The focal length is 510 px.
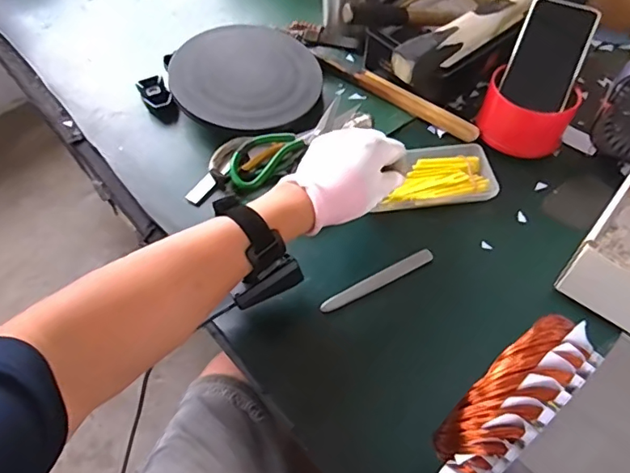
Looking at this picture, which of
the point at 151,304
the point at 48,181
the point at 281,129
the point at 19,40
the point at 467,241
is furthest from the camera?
the point at 48,181

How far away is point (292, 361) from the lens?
0.493 m

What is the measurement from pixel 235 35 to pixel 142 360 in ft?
1.582

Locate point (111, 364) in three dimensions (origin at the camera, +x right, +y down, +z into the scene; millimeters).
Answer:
(-147, 92, 372)

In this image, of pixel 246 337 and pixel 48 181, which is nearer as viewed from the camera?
pixel 246 337

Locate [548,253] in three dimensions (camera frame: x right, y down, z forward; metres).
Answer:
(0.248, 0.018, 0.545)

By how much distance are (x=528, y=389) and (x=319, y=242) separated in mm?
316

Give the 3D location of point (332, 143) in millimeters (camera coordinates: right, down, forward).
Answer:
(18, -92, 514)

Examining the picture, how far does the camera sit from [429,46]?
1.953 ft

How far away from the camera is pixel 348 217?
0.492m

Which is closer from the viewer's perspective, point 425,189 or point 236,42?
point 425,189

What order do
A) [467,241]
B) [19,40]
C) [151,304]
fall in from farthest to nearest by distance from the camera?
[19,40] > [467,241] > [151,304]

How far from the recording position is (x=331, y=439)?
1.478 ft

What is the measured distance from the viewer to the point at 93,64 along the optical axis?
768 mm

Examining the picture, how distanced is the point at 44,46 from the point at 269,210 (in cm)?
57.9

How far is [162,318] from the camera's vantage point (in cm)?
39.5

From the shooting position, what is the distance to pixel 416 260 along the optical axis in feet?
1.786

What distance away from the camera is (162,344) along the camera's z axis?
405mm

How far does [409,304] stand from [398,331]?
32 mm

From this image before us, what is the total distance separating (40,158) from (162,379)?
90.9 cm

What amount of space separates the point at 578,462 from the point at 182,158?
20.67 inches

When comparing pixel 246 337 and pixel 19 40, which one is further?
pixel 19 40

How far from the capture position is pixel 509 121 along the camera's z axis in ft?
2.039
